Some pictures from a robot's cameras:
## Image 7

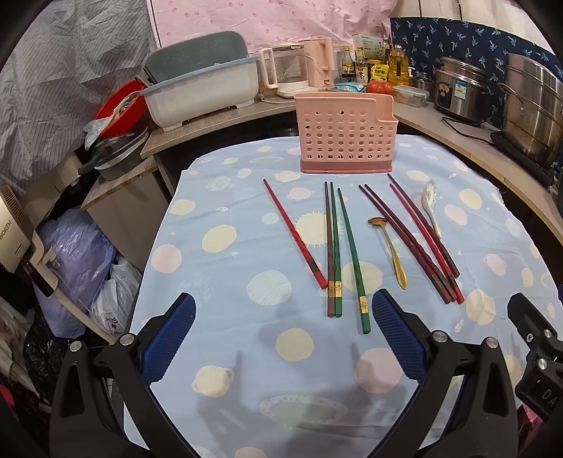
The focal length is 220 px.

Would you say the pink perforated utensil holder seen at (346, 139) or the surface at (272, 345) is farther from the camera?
The pink perforated utensil holder seen at (346, 139), by depth.
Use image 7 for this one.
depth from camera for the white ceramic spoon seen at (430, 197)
The depth is 12.0 in.
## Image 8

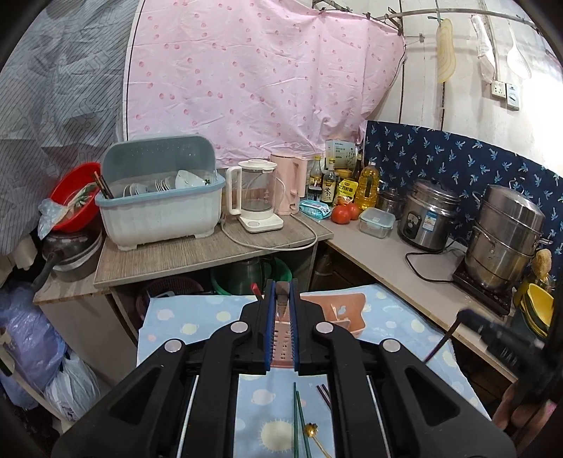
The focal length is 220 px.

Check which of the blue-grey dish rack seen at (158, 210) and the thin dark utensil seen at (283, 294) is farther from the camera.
The blue-grey dish rack, by depth.
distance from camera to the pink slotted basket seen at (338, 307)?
It's about 15.0 in away.
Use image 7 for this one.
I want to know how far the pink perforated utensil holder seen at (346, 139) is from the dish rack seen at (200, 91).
Straight line: 20.0 in.
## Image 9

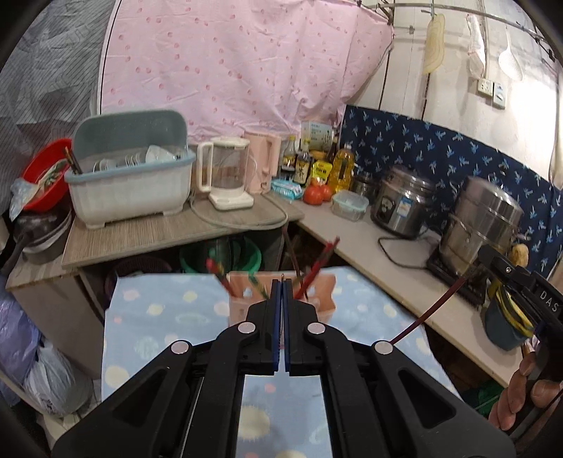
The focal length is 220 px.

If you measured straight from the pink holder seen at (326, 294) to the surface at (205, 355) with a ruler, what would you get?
It's about 13.7 in.
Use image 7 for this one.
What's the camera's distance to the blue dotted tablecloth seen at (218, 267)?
10.2 in.
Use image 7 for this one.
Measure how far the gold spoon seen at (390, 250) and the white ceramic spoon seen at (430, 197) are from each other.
It's about 6.0 in.
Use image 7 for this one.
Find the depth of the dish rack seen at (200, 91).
About 21.7 in.
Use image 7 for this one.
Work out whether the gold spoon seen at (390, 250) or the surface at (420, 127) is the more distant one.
The surface at (420, 127) sits farther back.
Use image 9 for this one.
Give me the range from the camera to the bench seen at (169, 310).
It's roughly 15.5 in from the lens.
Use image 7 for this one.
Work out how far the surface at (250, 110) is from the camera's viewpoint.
Approximately 24.2 in.
